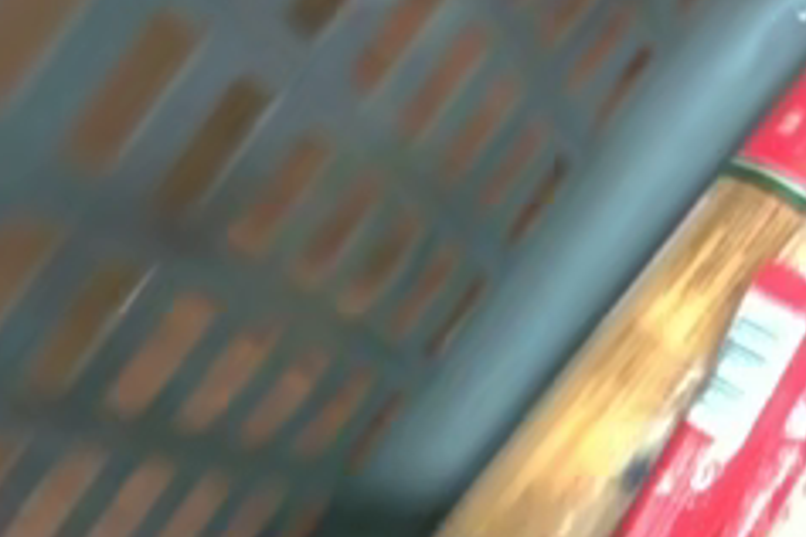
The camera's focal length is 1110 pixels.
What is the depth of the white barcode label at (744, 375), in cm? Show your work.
True size ≈ 3.4 cm
Edge pixels: (714, 435), (780, 305)
Size in the image = √((780 − 714)² + (435 − 305)²) = 146 px
Distance from the camera = focal length × true size / size in the image = 1110 × 3.4 / 146 = 25.8 cm
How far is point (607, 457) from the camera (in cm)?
26.5
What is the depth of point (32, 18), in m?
0.138
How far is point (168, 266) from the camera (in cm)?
18.7
